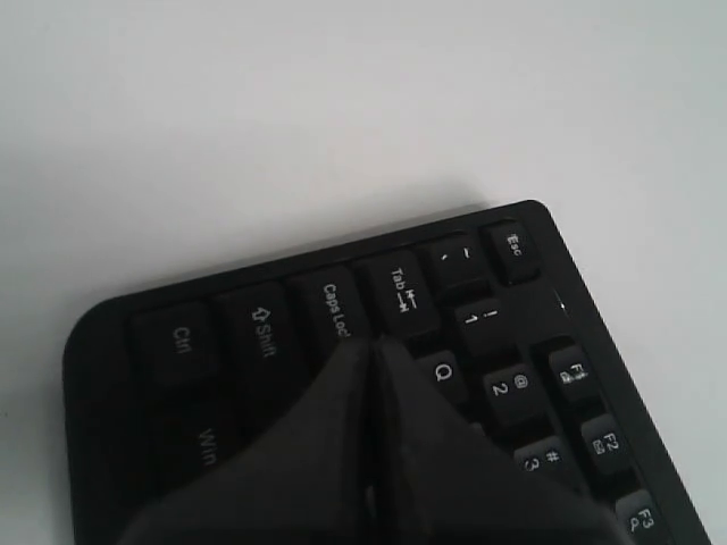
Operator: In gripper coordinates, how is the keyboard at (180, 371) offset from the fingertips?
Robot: It needs 0.044 meters left, 0.001 meters up and 0.012 meters forward.
